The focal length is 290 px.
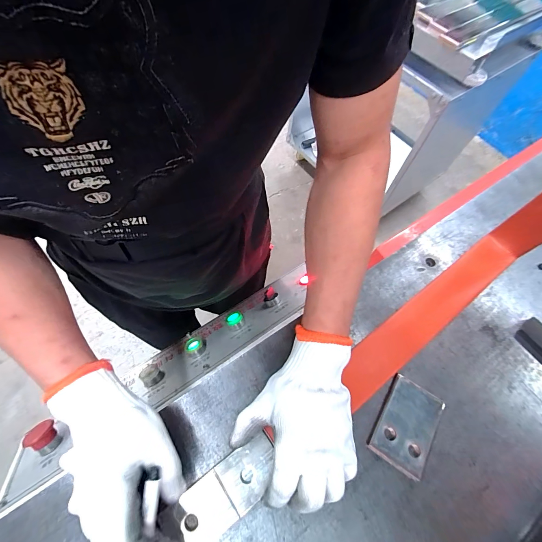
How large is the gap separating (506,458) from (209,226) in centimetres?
40.2

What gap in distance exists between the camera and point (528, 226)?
1.303 feet

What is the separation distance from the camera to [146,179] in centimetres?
21.0

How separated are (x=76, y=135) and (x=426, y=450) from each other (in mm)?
409

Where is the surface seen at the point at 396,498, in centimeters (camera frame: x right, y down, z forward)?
(12.6, 22.9, 29.6)

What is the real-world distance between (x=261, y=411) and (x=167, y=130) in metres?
0.254

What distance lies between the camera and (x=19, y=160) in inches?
6.49

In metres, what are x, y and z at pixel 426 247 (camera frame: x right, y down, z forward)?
(0.231, -0.035, 0.438)

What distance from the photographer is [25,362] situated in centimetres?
26.1

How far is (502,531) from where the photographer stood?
0.939ft

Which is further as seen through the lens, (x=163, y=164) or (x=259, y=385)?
(x=259, y=385)

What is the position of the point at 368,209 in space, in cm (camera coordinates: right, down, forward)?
(9.6, -6.1, 29.2)

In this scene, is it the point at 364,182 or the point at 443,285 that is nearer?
the point at 364,182

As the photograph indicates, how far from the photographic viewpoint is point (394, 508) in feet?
0.959

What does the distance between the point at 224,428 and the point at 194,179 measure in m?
0.255

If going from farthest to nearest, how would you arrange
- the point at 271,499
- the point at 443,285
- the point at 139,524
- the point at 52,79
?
1. the point at 443,285
2. the point at 271,499
3. the point at 139,524
4. the point at 52,79

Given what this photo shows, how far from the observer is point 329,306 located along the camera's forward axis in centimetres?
29.5

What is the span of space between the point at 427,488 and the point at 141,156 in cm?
39.8

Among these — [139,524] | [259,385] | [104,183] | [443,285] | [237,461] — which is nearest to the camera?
[104,183]

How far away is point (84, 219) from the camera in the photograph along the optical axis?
8.80 inches

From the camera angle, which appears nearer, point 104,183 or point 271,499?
point 104,183

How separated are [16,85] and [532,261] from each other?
0.593 m

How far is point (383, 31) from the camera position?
195 millimetres
